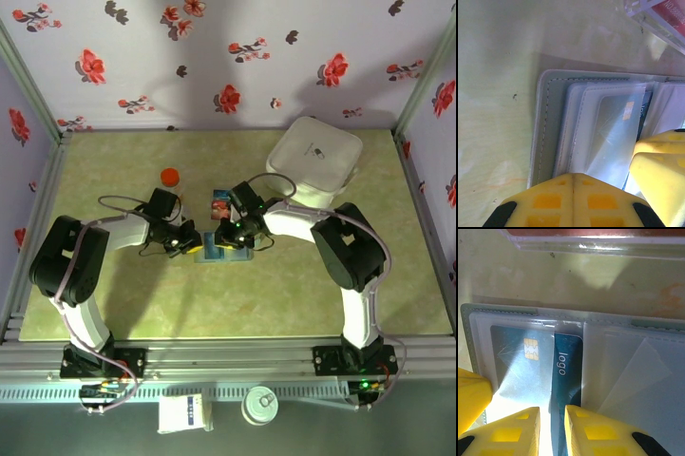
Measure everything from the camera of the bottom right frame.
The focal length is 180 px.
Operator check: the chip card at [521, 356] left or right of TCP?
left

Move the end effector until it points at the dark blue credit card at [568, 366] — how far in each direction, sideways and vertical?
0.7 centimeters right and 2.7 centimeters up

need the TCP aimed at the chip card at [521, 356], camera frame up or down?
up

